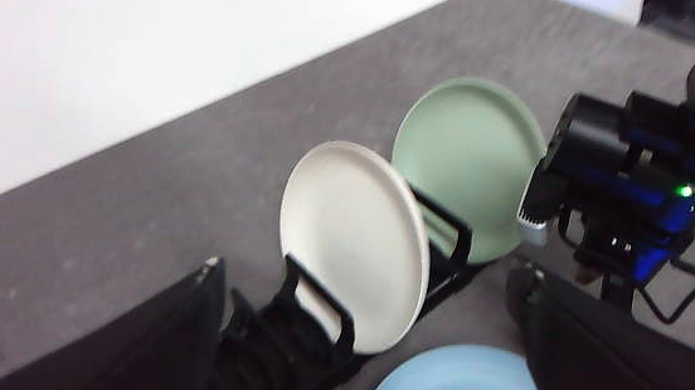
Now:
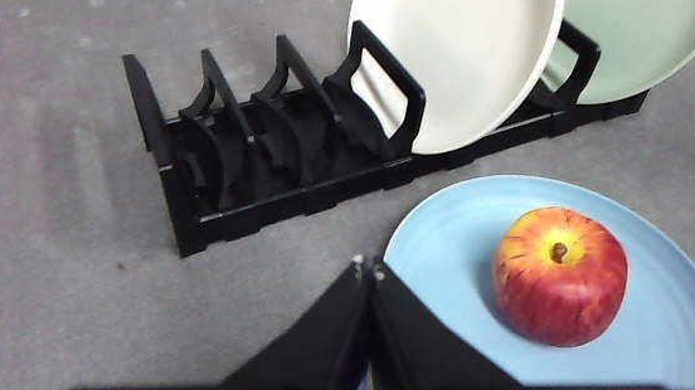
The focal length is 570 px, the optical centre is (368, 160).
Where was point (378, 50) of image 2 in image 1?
[310, 279]
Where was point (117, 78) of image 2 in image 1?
hidden
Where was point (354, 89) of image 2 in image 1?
[299, 300]
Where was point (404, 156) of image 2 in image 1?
[349, 357]
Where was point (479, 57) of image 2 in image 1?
[383, 272]
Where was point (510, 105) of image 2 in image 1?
[412, 318]
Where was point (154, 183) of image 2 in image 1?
out of view
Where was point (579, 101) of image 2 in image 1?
[469, 262]
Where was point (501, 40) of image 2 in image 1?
[396, 261]
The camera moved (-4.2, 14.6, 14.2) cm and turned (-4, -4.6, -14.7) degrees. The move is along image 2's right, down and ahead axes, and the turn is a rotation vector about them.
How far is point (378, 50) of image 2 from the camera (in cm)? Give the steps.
Match in image 1: (310, 279)
Lens distortion: small
With the camera's turn undone = (310, 279) rotated by (4, 4.6, 14.7) degrees = (333, 225)
Disparity in y = 225 - 50 = 175 px
Pixels from centre = 225 - 160 = 65 px
Depth = (focal length · move down - pixels from centre · move ahead) / disparity = (570 · 14.6 - 65 · 14.2) / 175 = (8322 - 923) / 175 = 7399 / 175 = 42.3 cm
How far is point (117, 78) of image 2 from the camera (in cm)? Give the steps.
Match in image 1: hidden, so can't triangulate
Estimated depth ≈ 49.0 cm
